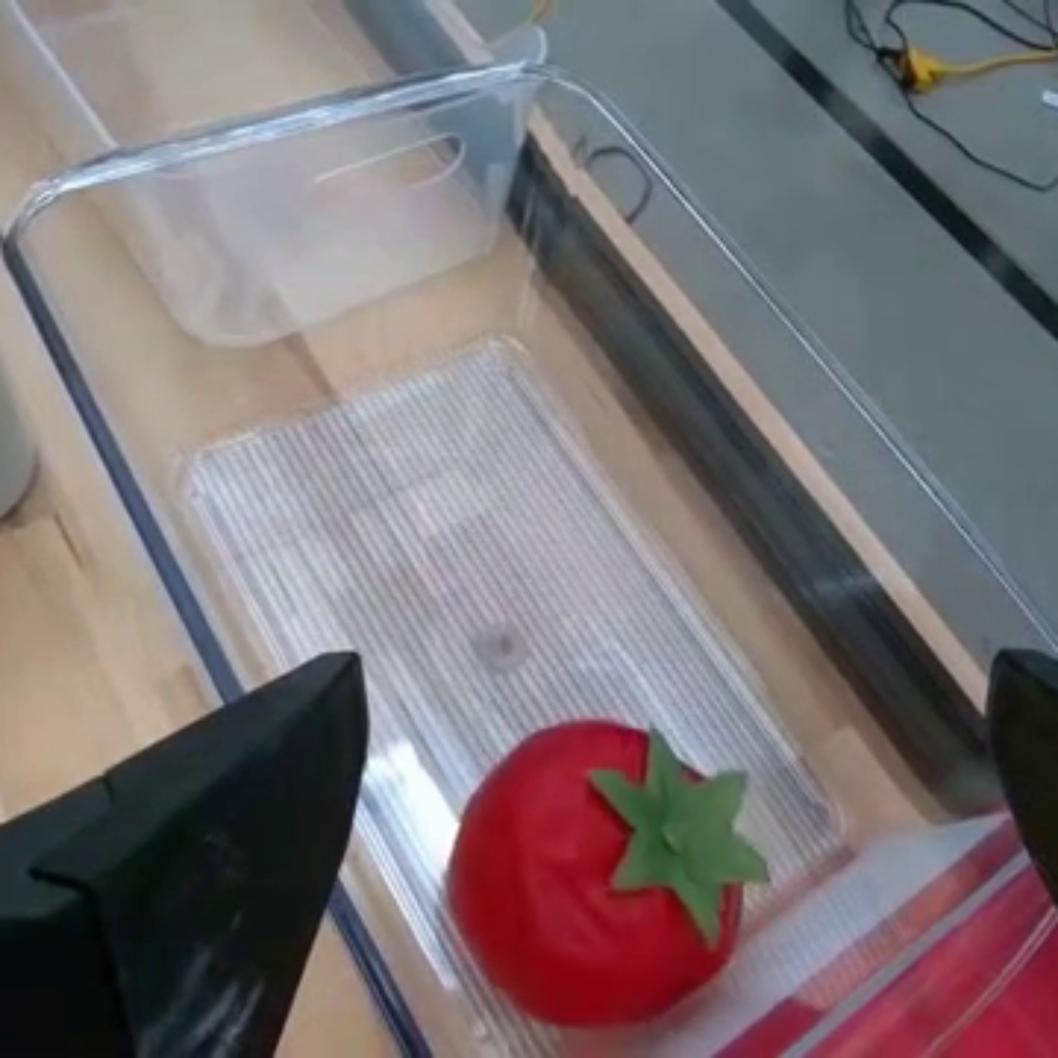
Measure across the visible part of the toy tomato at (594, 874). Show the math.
Physical span ≈ 6.6 cm
Opposite edges: (464, 812), (734, 942)
Span in pixels = √((734 - 464)² + (942 - 812)²) = 300 px
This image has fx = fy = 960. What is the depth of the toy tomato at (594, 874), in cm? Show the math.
Distance from the camera = focal length × physical span / span in pixels = 960 × 6.6 / 300 = 21.1 cm
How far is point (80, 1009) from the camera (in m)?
0.06
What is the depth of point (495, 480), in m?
0.32
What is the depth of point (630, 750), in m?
0.22
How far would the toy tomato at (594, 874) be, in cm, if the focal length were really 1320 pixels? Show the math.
Distance from the camera = focal length × physical span / span in pixels = 1320 × 6.6 / 300 = 29.0 cm
